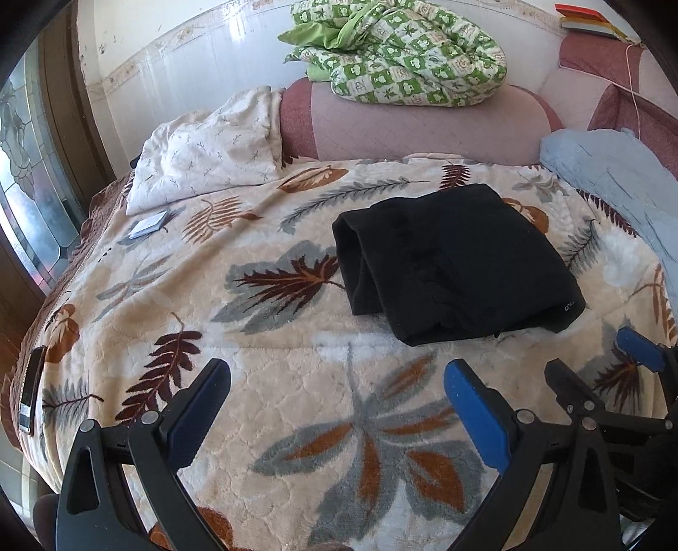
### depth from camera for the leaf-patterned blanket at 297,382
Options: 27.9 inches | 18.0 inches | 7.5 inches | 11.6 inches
7.5 inches

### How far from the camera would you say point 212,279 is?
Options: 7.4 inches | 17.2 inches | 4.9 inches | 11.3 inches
11.3 inches

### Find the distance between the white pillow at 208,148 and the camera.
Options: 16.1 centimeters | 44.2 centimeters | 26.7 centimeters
44.2 centimeters

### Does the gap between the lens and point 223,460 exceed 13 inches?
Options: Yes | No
No

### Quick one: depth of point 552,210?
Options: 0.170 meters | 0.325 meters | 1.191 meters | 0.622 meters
0.325 meters

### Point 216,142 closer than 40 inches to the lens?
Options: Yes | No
Yes

